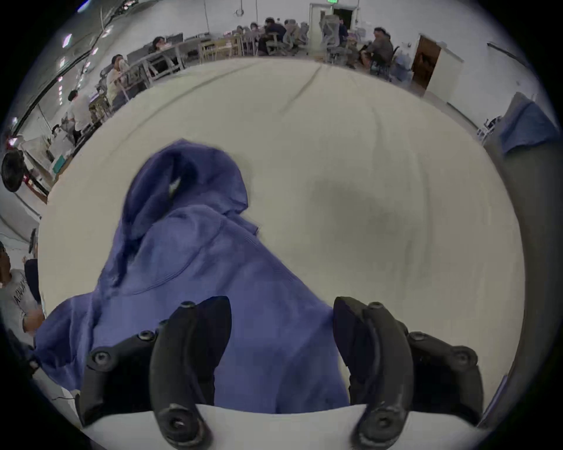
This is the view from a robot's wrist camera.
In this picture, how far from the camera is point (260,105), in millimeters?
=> Around 260 mm
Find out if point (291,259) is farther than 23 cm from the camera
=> No
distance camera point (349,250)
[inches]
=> Around 5.5 in
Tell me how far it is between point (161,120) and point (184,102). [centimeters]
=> Around 8.7 cm
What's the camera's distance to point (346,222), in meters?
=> Around 0.152 m
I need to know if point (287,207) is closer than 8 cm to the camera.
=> No
